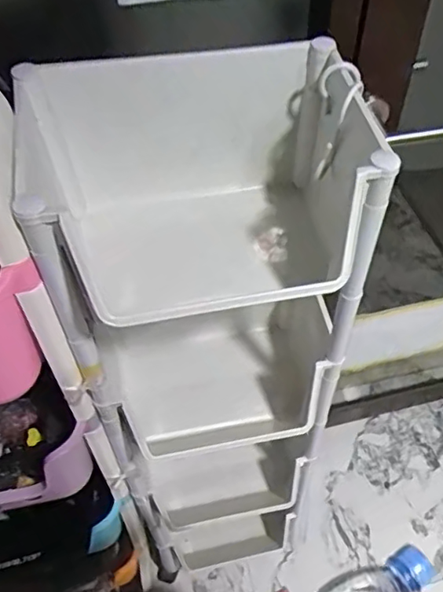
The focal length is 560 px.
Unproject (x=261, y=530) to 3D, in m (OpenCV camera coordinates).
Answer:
(0.097, 0.567, 1.294)

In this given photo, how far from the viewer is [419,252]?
2127 mm

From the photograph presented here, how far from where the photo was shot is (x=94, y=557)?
3.706 ft

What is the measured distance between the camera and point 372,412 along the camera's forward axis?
5.208ft

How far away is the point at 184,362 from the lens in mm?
985

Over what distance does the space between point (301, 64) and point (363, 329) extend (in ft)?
2.344

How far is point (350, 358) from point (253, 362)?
0.412m

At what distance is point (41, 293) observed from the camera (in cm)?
54.7

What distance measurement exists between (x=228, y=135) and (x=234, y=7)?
0.136 metres

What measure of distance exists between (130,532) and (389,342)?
71.3 centimetres

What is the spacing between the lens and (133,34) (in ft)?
2.473

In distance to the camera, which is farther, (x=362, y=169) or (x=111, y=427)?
(x=111, y=427)

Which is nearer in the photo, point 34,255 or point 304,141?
point 34,255

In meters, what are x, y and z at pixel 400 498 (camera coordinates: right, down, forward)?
(0.476, 0.537, 1.409)

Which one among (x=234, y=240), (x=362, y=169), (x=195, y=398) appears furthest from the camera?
(x=195, y=398)

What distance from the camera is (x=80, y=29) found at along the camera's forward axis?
39.87 inches

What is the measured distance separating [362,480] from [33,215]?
4.066 feet

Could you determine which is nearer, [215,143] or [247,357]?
[215,143]

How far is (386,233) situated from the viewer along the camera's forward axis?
2.179 meters

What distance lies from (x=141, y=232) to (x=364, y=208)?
329 mm

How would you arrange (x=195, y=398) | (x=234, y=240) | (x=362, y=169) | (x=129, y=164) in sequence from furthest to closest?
(x=195, y=398), (x=234, y=240), (x=129, y=164), (x=362, y=169)

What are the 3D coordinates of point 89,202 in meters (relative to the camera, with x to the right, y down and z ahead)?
(-0.159, -0.110, 0.724)

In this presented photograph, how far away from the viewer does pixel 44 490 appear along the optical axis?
767mm
